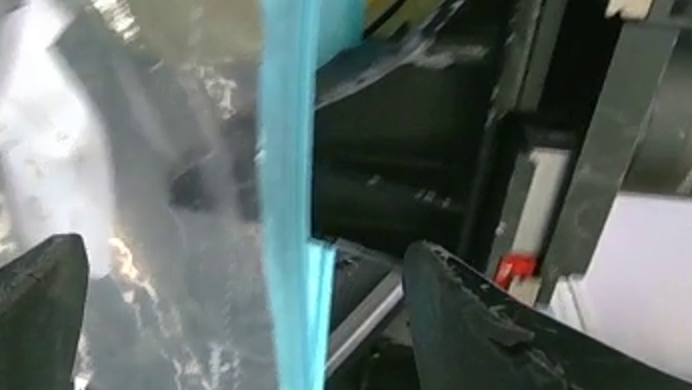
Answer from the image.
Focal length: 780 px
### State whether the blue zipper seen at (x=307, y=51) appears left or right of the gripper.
Right

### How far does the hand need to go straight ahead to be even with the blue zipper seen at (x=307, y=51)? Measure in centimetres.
5.0 centimeters

